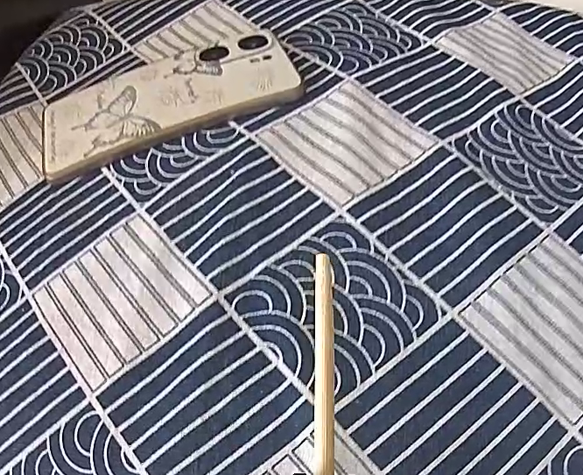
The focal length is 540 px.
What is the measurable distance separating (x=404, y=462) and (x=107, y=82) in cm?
29.4

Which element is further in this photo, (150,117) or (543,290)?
(150,117)

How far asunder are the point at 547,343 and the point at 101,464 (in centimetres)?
20.2

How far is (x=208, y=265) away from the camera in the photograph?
254 mm

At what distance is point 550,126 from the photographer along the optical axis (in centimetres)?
29.5

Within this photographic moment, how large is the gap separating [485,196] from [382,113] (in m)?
0.080

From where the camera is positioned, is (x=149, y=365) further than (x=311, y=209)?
No

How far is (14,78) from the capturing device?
356 mm

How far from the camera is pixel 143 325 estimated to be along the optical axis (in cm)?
24.1

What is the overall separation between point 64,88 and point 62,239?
0.139 meters

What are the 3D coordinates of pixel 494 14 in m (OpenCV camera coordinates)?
(0.147, -0.176, 0.365)

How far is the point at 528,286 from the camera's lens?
233 millimetres

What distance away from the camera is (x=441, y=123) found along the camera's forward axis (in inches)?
11.72

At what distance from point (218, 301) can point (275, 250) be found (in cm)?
3.7

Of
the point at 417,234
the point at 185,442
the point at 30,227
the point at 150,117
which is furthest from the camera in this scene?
the point at 150,117

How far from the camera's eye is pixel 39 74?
14.23 inches

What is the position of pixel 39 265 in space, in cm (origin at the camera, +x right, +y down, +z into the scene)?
(-13.5, 0.9, 26.9)

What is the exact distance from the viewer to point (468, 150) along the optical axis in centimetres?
28.4

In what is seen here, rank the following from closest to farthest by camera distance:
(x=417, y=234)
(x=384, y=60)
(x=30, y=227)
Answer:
(x=417, y=234), (x=30, y=227), (x=384, y=60)

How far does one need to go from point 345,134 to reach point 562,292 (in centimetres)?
14.2

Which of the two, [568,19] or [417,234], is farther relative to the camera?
[568,19]

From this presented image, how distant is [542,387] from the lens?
20.5 centimetres

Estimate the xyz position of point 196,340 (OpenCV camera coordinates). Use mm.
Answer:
(-42, 44, 232)
